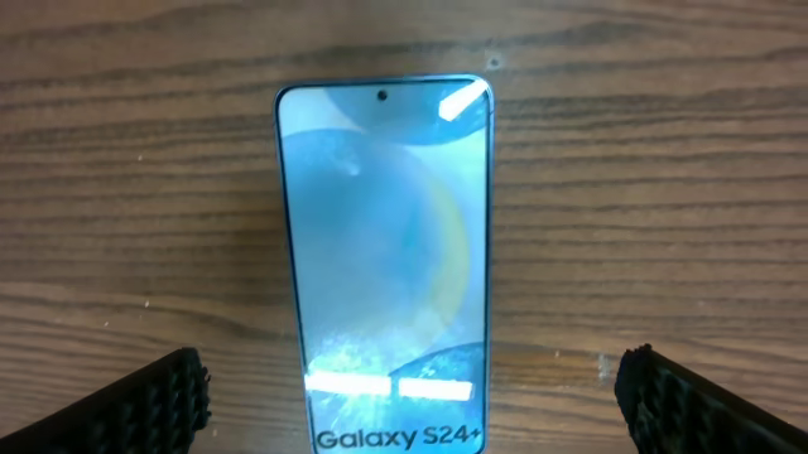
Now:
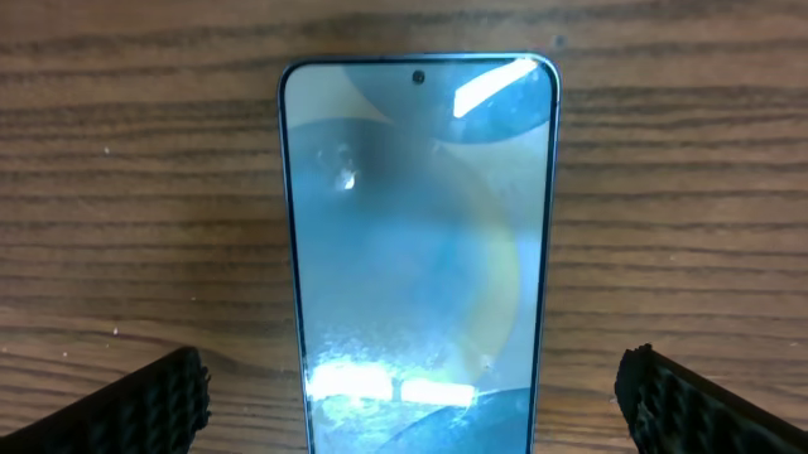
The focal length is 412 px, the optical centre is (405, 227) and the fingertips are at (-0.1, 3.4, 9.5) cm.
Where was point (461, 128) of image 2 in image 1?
[418, 133]
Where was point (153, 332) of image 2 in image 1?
[177, 304]
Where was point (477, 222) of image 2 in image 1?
[434, 210]
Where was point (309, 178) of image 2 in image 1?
[301, 180]
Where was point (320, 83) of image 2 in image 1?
[306, 102]
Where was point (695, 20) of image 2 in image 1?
[599, 45]
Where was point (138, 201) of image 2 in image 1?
[164, 197]
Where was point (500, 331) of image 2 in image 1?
[456, 296]
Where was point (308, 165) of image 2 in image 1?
[299, 169]
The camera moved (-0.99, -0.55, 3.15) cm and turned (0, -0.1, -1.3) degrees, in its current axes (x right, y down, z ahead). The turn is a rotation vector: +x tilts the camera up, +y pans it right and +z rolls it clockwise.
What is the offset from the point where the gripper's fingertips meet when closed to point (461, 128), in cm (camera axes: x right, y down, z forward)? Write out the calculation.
In image 1: (418, 133)
Lens distortion: small
Corrected for the turn = (418, 133) rotated by (0, 0.1, 1.3) degrees = (421, 133)
Shift in x = 421 - 461 = -40 px
Pixels from centre = 421 - 405 = 16 px
Depth = (focal length * move right - pixels from centre * move ahead) / shift = (412 * (-0.99) - 16 * 3.15) / (-40) = (-407.88 - 50.4) / (-40) = -458.28 / (-40) = 11.5 cm
Right of the camera = (x - centre x) * depth / focal length = (461 - 405) * 11.5 / 412 = 1.6 cm
Down from the camera = (y - centre y) * depth / focal length = (128 - 227) * 11.5 / 412 = -2.8 cm
From the fingertips = (right, down, depth) - fingertips = (1.6, -2.8, 11.5) - (-0.1, 3.4, 9.5) = (1.7, -6.2, 2.0) cm
Between the fingers? no
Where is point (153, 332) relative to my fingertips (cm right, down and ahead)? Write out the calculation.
In image 1: (177, 304)
Lens distortion: small
Corrected for the turn = (177, 304) rotated by (0, 0.1, 1.3) degrees = (176, 299)
Shift in y = 299 - 332 = -33 px
Pixels from centre = 299 - 227 = 72 px
Depth = (focal length * move down - pixels from centre * move ahead) / shift = (412 * (-0.55) - 72 * 3.15) / (-33) = (-226.6 - 226.8) / (-33) = -453.4 / (-33) = 13.7 cm
Right of the camera = (x - centre x) * depth / focal length = (153 - 405) * 13.7 / 412 = -8.4 cm
Down from the camera = (y - centre y) * depth / focal length = (332 - 227) * 13.7 / 412 = 3.5 cm
From the fingertips = (right, down, depth) - fingertips = (-8.4, 3.5, 13.7) - (-0.1, 3.4, 9.5) = (-8.3, 0.1, 4.2) cm
Between the fingers? no
